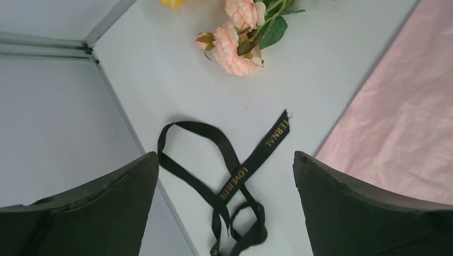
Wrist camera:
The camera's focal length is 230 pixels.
Input: How far do the arm's fingertips sit from the lilac paper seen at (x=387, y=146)?
Output: 252 mm
Input: Given the gripper's current pointing direction, how far ahead of the fingertips is the black ribbon?
Output: 106 mm
Input: Which way is the black ribbon from the fingertips, left or right, and how far?
Output: 27 mm to the right
